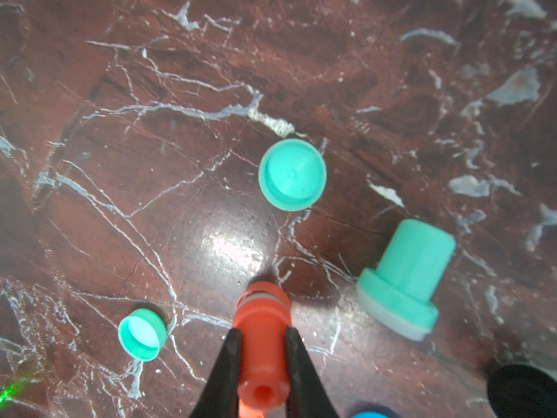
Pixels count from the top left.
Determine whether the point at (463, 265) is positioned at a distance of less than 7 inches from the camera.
yes
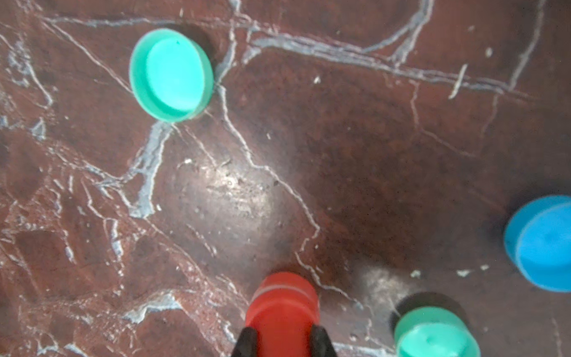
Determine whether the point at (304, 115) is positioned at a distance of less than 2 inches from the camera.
no
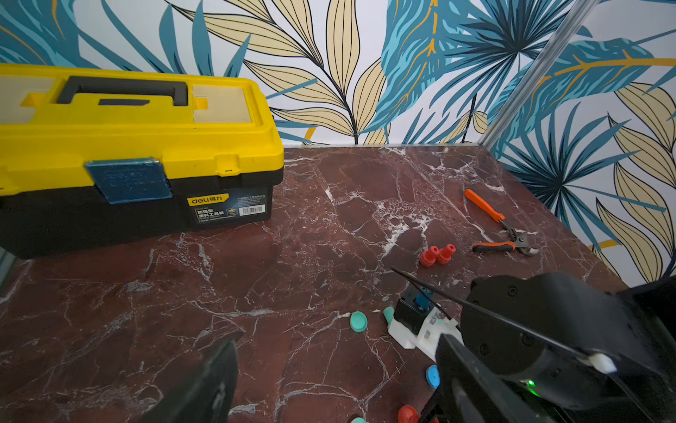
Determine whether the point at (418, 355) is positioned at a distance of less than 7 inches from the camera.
no
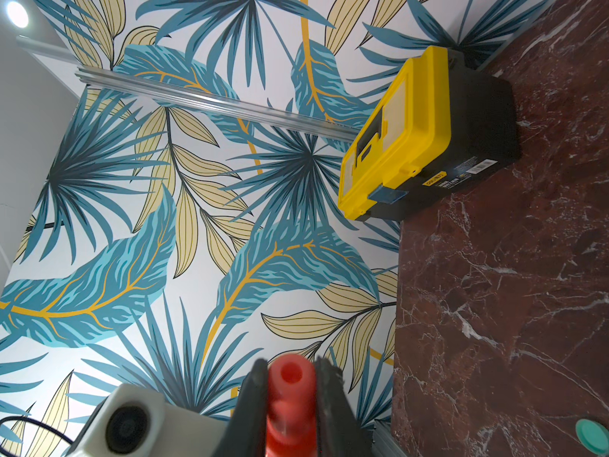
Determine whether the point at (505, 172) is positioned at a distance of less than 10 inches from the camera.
no
